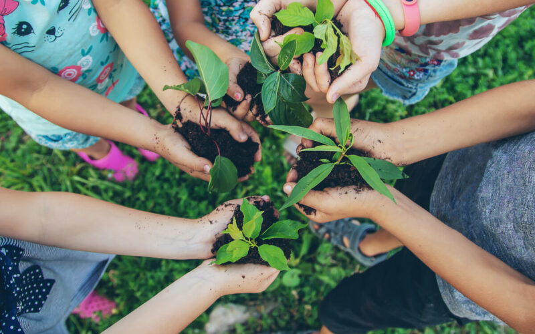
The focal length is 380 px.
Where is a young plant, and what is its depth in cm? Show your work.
Location: (212, 99)
Edges: (199, 45), (223, 192)
Apparent span = sqrt((223 - 199)^2 + (192 - 45)^2) = 149 px
True span ≈ 19.1 cm
Distance from the camera = focal length * true span / apparent span = 380 * 19.1 / 149 = 48.7 cm
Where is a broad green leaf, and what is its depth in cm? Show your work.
Location: (305, 133)
Edges: (268, 126), (335, 143)
Apparent span = sqrt((335 - 268)^2 + (143 - 126)^2) = 69 px
True span ≈ 7.8 cm
Distance from the camera = focal length * true span / apparent span = 380 * 7.8 / 69 = 43.0 cm
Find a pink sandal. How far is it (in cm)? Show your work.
Location: (114, 163)
Edges: (77, 151), (137, 171)
Apparent span = sqrt((137 - 77)^2 + (171 - 151)^2) = 63 px
True span ≈ 15.0 cm
Distance from the camera = focal length * true span / apparent span = 380 * 15.0 / 63 = 90.5 cm
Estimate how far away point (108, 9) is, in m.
0.570
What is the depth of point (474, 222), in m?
0.516
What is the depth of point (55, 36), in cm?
54.9
